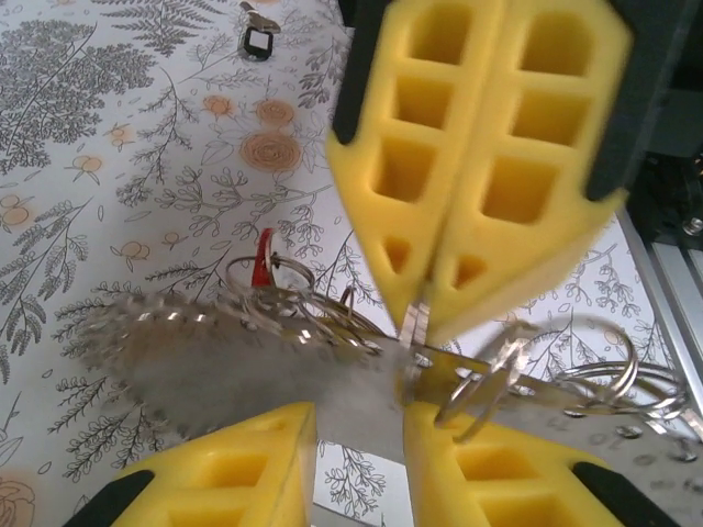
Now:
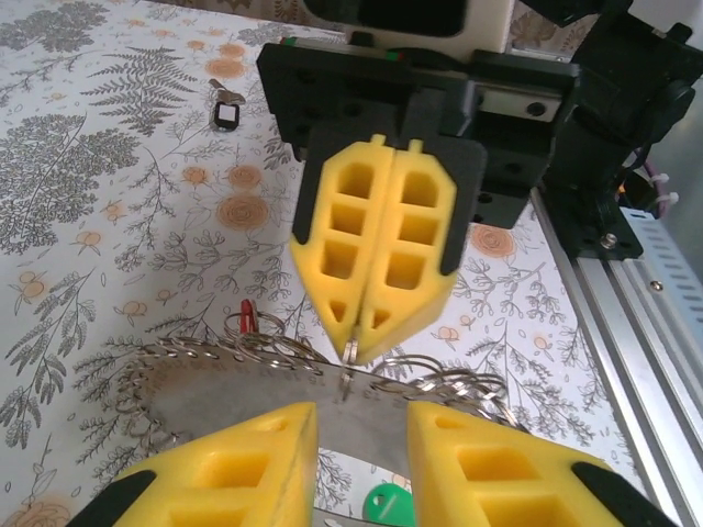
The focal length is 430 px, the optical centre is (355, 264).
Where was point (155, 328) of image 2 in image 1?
[158, 276]
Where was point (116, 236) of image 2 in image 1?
[121, 164]
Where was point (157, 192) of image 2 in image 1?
[172, 119]
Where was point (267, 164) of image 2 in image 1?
[302, 101]
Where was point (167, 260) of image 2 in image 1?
[178, 198]
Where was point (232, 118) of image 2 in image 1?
[264, 45]
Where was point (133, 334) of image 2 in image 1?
[131, 280]
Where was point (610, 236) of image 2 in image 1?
[695, 221]
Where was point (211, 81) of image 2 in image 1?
[242, 4]
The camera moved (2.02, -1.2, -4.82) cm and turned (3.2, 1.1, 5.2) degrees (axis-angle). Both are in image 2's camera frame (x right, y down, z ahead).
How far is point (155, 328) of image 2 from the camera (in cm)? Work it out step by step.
In image 1: (158, 276)
Lens distortion: small
Corrected for the turn = (158, 276) rotated by (-3.2, -1.1, -5.2) degrees = (150, 319)
Parallax in y = 319 − 328 = -9 px, too small to triangulate
Estimated depth ≈ 25.9 cm
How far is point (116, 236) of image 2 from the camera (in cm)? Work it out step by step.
In image 1: (121, 164)
Lens distortion: small
Corrected for the turn = (121, 164) rotated by (-3.2, -1.1, -5.2) degrees = (106, 210)
Parallax in y = 210 − 236 = -26 px
Pixels from centre = 210 − 264 = -54 px
Depth = (focal length × move down − pixels from centre × move ahead) ÷ parallax = (430 × (-1.2) − (-54) × (-4.82)) ÷ (-26) = (-516 − 260.28) ÷ (-26) = -776.28 ÷ (-26) = 29.9 cm
